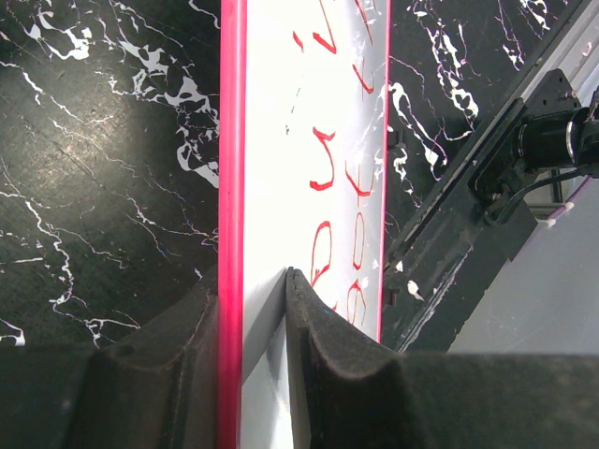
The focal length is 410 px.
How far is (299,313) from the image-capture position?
0.098 metres

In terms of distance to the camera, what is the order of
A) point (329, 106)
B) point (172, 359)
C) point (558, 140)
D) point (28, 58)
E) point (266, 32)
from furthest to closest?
1. point (558, 140)
2. point (28, 58)
3. point (329, 106)
4. point (266, 32)
5. point (172, 359)

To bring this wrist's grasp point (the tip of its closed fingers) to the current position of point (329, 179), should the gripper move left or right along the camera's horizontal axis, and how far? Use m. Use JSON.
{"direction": "right", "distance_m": 0.031}

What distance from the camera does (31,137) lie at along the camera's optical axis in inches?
10.42

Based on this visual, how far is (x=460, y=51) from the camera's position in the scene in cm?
44.9

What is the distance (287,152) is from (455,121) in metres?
0.363

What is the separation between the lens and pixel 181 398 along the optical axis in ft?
0.206

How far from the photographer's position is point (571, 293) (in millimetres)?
559

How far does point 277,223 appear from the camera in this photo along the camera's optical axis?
134mm

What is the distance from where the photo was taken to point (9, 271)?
0.861 feet

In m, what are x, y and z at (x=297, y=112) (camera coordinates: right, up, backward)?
(-0.001, 0.041, -0.150)

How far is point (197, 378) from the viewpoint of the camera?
0.255 ft

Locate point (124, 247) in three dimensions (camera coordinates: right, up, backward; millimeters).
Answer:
(-134, -18, -297)

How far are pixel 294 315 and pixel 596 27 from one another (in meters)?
0.653

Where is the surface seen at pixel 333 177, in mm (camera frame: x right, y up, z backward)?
(16, 23, -204)

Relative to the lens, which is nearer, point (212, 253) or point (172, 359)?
point (172, 359)

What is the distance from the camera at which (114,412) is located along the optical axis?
42 mm

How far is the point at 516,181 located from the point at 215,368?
1.558ft

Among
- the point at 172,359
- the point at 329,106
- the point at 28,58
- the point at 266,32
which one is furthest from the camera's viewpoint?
the point at 28,58

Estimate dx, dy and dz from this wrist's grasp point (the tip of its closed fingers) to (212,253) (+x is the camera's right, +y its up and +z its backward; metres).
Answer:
(-0.055, -0.004, -0.181)

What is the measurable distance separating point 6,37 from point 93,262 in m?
0.165

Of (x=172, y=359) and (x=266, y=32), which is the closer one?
(x=172, y=359)

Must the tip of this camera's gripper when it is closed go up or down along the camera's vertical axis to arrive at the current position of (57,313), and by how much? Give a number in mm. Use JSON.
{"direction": "down", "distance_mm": 46}

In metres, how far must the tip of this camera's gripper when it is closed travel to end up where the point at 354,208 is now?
0.120

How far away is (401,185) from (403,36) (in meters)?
0.148

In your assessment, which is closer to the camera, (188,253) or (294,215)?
(294,215)

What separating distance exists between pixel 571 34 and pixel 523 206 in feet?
0.744
